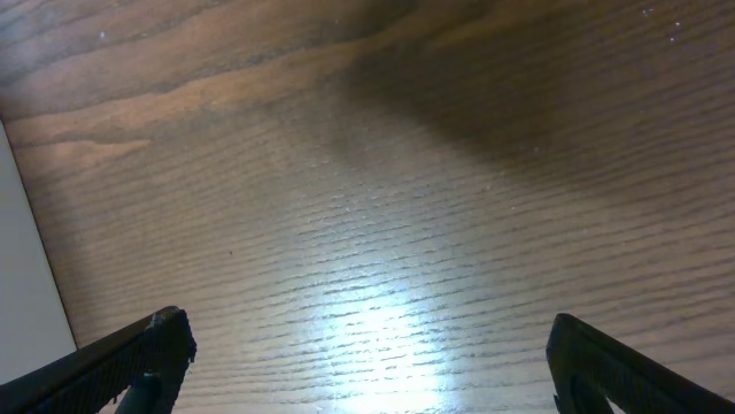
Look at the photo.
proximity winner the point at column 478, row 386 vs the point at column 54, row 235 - The point at column 478, row 386
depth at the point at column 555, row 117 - 15 cm
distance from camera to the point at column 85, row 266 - 20 cm
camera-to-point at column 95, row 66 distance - 18 cm
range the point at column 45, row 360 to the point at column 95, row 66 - 15 cm
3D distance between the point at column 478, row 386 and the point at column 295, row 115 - 15 cm
